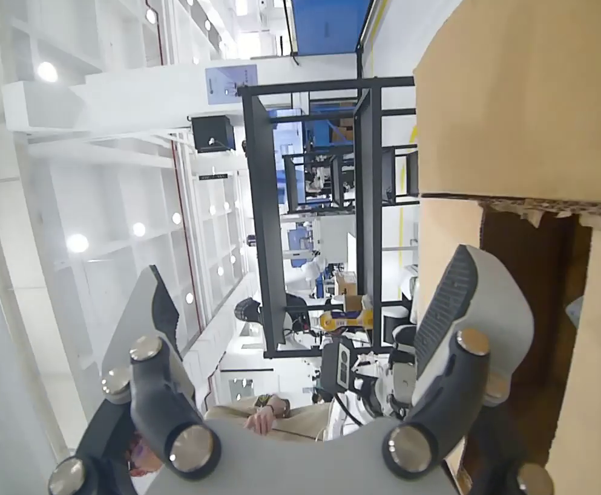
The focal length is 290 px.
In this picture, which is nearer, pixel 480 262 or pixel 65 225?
pixel 480 262

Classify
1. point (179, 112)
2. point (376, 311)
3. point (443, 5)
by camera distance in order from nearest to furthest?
point (376, 311) → point (443, 5) → point (179, 112)

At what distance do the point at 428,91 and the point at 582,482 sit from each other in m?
0.25

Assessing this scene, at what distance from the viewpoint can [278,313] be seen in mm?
960

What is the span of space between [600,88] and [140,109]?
4263 mm

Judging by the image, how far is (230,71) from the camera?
339.6cm

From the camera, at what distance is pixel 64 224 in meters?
3.55

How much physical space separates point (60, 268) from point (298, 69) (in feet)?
12.44

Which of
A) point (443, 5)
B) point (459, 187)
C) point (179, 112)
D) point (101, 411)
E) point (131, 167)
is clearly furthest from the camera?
point (131, 167)

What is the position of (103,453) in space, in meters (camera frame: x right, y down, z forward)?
(-0.048, 0.051, 0.072)

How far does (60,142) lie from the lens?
11.523 feet

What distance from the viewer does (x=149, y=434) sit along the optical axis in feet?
0.21

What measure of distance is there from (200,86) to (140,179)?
81.84 inches

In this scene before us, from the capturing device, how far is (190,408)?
0.235 ft

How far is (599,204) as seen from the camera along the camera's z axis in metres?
0.09

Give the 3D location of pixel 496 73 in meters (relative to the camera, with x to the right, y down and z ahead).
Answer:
(0.096, -0.085, 0.131)

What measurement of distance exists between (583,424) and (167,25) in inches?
228.41

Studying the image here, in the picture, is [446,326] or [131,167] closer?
[446,326]

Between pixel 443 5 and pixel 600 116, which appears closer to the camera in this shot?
pixel 600 116

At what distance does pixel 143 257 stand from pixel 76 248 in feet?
3.75

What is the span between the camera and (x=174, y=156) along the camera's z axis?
533.3 cm

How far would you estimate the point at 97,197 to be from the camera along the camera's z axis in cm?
401.0

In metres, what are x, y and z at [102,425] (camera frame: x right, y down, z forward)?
(-0.051, 0.047, 0.077)
